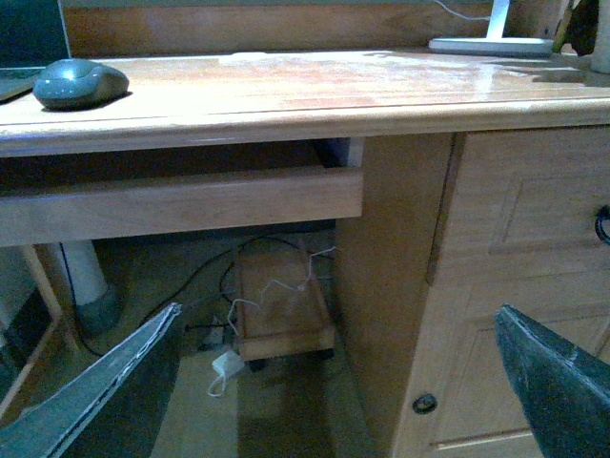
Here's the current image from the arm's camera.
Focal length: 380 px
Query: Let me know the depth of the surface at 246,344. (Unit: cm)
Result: Around 95.1 centimeters
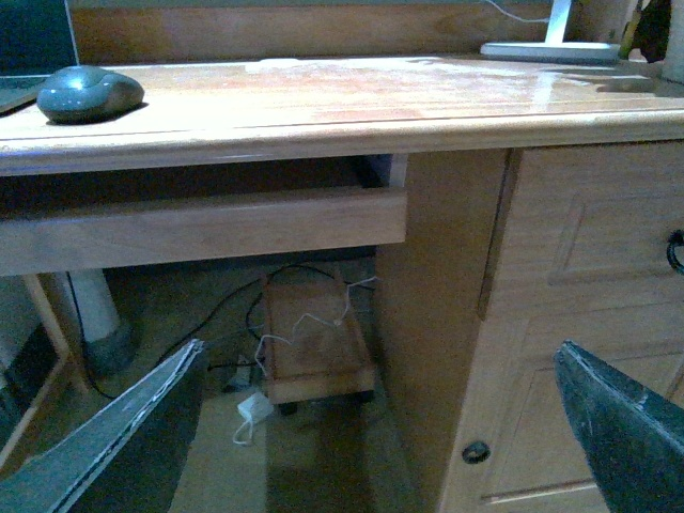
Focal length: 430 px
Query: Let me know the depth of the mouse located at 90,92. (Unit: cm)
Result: Around 32.4 centimeters
